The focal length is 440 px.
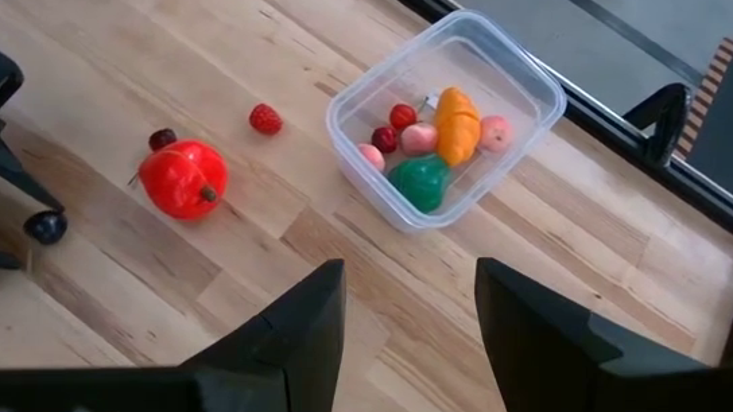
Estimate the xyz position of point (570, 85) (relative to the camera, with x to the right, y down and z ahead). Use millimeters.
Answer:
(208, -123, 437)

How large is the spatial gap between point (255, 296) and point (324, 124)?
16.2cm

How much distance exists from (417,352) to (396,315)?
32 millimetres

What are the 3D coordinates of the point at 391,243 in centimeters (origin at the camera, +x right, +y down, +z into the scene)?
(2.2, 3.1, 37.2)

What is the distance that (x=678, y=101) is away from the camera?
0.415 m

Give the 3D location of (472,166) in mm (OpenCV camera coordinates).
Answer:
(99, -37, 406)

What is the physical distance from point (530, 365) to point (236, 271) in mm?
301

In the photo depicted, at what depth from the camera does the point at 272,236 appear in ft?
1.179

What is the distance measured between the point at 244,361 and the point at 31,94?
419 millimetres

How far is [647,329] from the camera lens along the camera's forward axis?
1.256 ft

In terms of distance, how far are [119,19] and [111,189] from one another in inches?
6.55

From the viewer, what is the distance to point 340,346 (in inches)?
3.77

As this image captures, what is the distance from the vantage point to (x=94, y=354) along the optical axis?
0.313m

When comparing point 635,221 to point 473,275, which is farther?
point 635,221

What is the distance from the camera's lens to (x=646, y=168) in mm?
430

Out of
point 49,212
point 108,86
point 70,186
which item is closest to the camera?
point 49,212

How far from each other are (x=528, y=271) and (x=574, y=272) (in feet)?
0.147

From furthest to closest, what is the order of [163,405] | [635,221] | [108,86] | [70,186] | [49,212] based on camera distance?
[635,221] → [108,86] → [70,186] → [49,212] → [163,405]

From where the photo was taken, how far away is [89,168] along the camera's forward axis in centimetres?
35.4

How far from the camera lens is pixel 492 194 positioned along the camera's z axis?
40.1 centimetres

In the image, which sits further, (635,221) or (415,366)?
(635,221)

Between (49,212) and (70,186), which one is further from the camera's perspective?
(70,186)

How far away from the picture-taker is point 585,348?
0.202 ft
